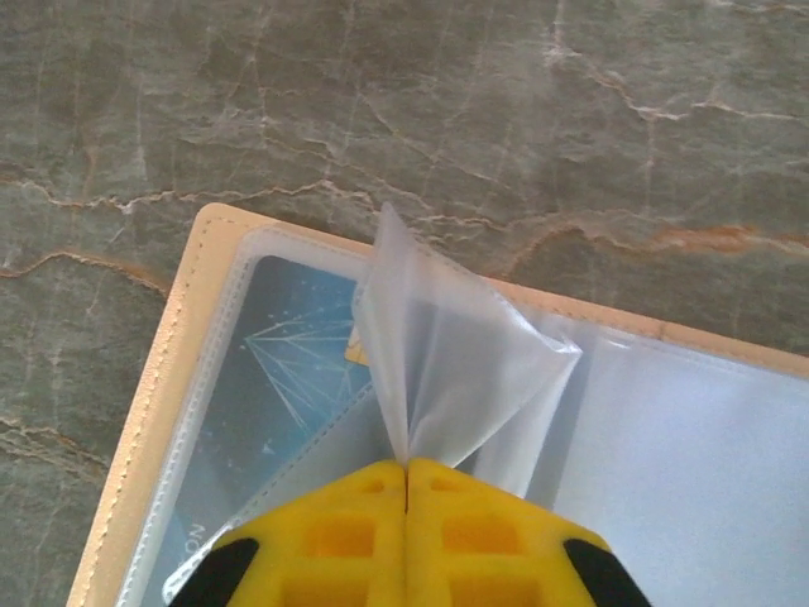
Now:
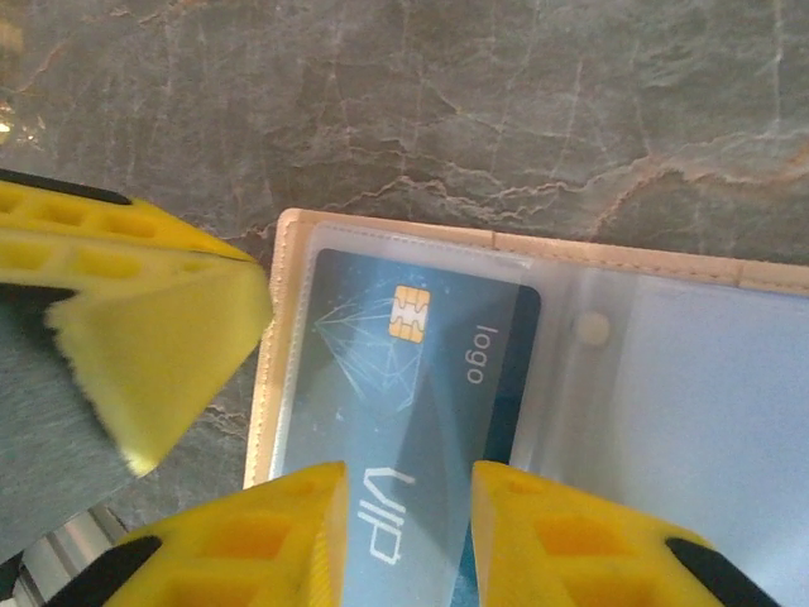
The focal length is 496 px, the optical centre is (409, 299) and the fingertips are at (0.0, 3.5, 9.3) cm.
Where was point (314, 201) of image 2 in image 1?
[208, 184]
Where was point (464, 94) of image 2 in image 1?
[401, 119]
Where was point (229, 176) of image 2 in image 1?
[80, 129]
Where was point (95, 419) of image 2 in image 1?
out of view
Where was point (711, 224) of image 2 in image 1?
[600, 275]
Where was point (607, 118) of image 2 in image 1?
[529, 174]
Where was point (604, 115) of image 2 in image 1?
[527, 171]
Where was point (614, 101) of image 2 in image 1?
[536, 162]
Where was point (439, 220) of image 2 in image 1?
[364, 233]
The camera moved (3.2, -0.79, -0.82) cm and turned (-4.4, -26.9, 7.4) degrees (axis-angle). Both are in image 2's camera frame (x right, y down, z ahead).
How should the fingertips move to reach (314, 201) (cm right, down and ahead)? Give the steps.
Same point in image 1: (208, 184)
Lens distortion: small
With the camera's turn undone = (208, 184) rotated by (4.4, 26.9, -7.4) degrees = (435, 164)
Disparity in x = 435 - 314 = 121 px
Pixels from centre = 435 - 409 = 26 px
Depth = (focal length * move right - pixels from centre * move ahead) / disparity = (496 * 3.2 - 26 * (-0.82)) / 121 = (1587.2 - (-21.32)) / 121 = 1608.52 / 121 = 13.3 cm
Right of the camera = (x - centre x) * depth / focal length = (314 - 409) * 13.3 / 496 = -2.5 cm
Down from the camera = (y - centre y) * depth / focal length = (201 - 299) * 13.3 / 496 = -2.6 cm
From the fingertips = (right, down, depth) - fingertips = (-2.5, -2.6, 13.3) - (0.0, 3.5, 9.3) = (-2.5, -6.1, 4.0) cm
If I closed now, would that point be between the fingertips? no
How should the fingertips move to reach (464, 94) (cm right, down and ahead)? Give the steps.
Same point in image 1: (401, 119)
Lens distortion: small
With the camera's turn undone = (401, 119) rotated by (4.4, 26.9, -7.4) degrees = (623, 40)
Disparity in x = 623 - 464 = 159 px
Pixels from centre = 623 - 409 = 214 px
Depth = (focal length * move right - pixels from centre * move ahead) / disparity = (496 * 3.2 - 214 * (-0.82)) / 159 = (1587.2 - (-175.48)) / 159 = 1762.68 / 159 = 11.1 cm
Right of the camera = (x - centre x) * depth / focal length = (464 - 409) * 11.1 / 496 = 1.2 cm
Down from the camera = (y - centre y) * depth / focal length = (94 - 299) * 11.1 / 496 = -4.6 cm
From the fingertips = (right, down, depth) - fingertips = (1.2, -4.6, 11.1) - (0.0, 3.5, 9.3) = (1.2, -8.1, 1.8) cm
If I closed now, would that point be between the fingertips? no
